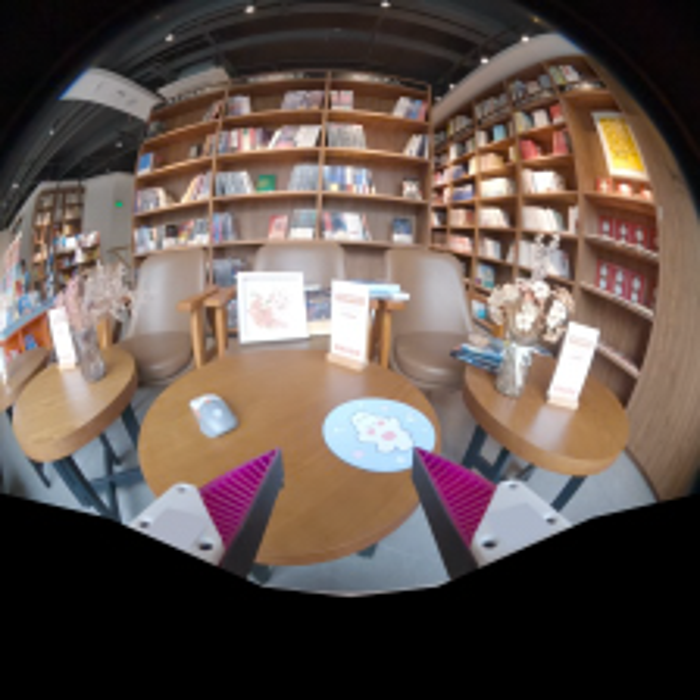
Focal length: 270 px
Answer this for the image: the small pale grey mouse seen at 214,414 closer to the camera than the spot at 345,551? Yes or no? No.
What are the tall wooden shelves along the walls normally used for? They are used for storing and displaying books.
Depth to the round light-blue mouse mat seen at 379,432, please. [millimetres] ~466 millimetres.
Estimate the camera's range to the round wooden table seen at 314,485. [millimetres] ~351 millimetres.
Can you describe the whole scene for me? This looks like a bookshop or reading café, with tall wooden shelves full of books around the walls. Round wooden tables stand in front of brownish chairs, with dried flowers in vases and small upright signs on some of them. The nearest table holds a computer mouse, a round light-blue mat with a cartoon character, a white-framed picture and a sign.
Quick one: depth of the spot at 289,129, in millimetres? ~1531 millimetres.
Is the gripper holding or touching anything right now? No, its jaws are empty.
